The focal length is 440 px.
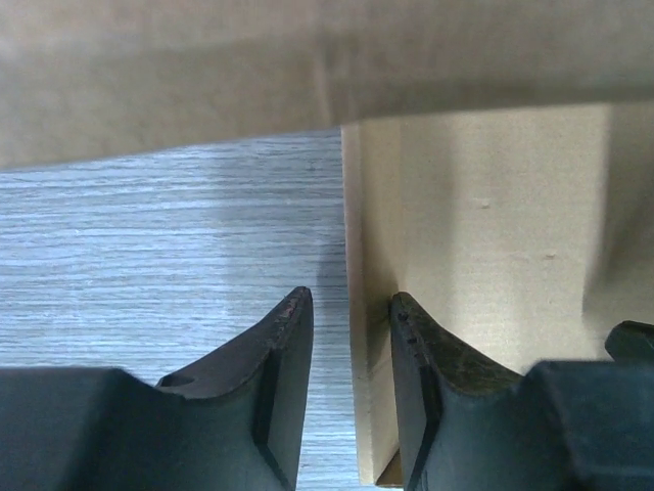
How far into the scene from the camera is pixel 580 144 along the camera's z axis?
0.141 m

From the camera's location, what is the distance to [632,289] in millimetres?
150

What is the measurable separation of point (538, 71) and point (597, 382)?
0.130 metres

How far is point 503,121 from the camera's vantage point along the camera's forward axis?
0.467 ft

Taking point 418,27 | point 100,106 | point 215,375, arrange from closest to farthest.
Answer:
point 215,375
point 418,27
point 100,106

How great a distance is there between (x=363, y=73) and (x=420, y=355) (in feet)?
0.306

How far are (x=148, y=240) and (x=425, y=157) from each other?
0.105 metres

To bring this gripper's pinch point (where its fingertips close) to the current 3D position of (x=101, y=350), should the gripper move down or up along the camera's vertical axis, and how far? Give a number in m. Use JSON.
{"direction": "down", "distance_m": 0.022}

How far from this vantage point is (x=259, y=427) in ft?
0.228

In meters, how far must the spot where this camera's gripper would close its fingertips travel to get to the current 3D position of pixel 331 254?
0.020

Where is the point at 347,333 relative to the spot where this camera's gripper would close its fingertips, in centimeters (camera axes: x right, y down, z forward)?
(0.0, 1.4, 1.6)

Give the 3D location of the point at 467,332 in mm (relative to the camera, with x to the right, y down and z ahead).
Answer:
(52, 32, 160)

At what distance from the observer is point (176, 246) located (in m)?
0.166

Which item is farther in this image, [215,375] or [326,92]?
[326,92]

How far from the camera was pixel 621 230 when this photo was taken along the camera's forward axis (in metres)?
0.147

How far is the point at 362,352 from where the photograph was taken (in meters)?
0.146

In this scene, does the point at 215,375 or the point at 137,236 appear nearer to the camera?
the point at 215,375

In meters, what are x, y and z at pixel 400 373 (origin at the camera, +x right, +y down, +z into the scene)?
(0.018, 0.031, 0.107)

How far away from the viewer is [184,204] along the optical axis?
0.163 metres

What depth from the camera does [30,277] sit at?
0.175m

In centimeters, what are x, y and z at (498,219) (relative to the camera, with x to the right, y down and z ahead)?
(6.0, -0.9, 15.0)

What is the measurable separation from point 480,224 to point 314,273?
0.203ft

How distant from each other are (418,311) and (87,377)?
0.094 meters

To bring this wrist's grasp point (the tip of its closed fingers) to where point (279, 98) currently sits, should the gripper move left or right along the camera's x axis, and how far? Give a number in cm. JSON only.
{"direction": "left", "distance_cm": 2.3}

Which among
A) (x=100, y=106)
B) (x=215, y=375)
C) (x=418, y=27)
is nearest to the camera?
(x=215, y=375)

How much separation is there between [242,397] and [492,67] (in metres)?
0.124
